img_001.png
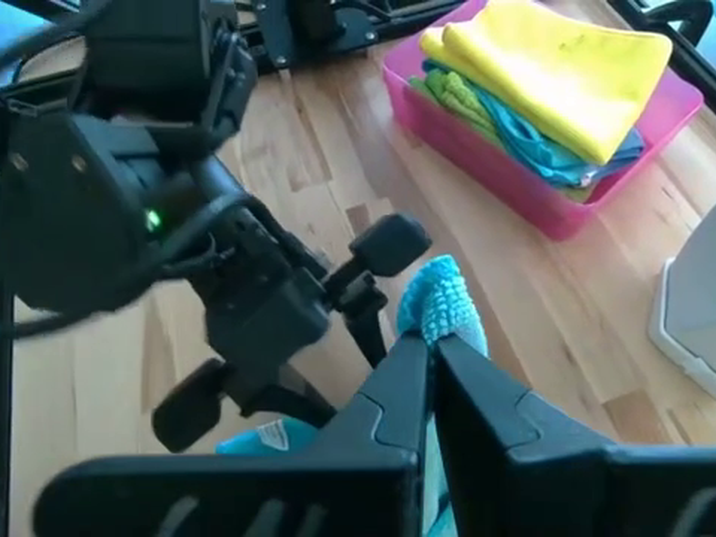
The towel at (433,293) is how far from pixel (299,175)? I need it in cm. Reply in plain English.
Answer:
Estimated: 41.3 centimeters.
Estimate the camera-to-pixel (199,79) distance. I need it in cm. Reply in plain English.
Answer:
It's about 21.0 centimeters away.
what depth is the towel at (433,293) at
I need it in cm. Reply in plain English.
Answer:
About 10.9 centimeters from the camera.
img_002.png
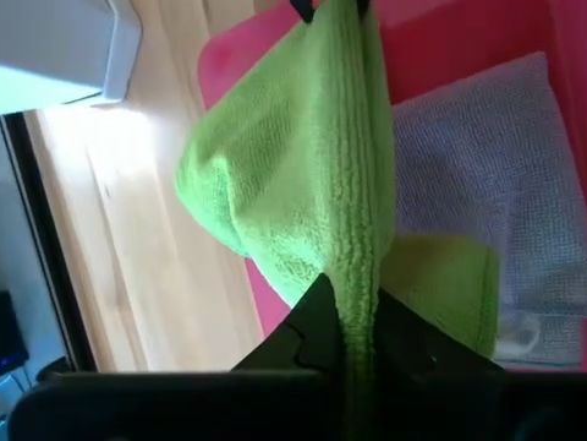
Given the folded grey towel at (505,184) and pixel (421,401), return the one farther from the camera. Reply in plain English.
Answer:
It would be the folded grey towel at (505,184).
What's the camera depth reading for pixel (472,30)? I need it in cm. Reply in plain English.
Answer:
It's roughly 20.3 centimeters from the lens.
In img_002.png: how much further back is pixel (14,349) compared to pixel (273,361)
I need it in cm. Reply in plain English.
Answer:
Pixel (14,349) is 231.2 centimeters farther back.
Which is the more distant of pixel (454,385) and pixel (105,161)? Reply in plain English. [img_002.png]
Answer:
That would be pixel (105,161).
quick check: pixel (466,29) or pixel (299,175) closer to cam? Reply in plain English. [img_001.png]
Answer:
Pixel (466,29) is nearer.
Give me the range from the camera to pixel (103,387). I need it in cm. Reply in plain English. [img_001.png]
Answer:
Looks like 40.8 centimeters.
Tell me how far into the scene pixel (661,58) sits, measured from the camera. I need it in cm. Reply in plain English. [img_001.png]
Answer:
It's about 41.0 centimeters away.
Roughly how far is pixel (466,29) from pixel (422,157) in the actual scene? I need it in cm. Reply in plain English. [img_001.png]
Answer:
approx 12.8 centimeters
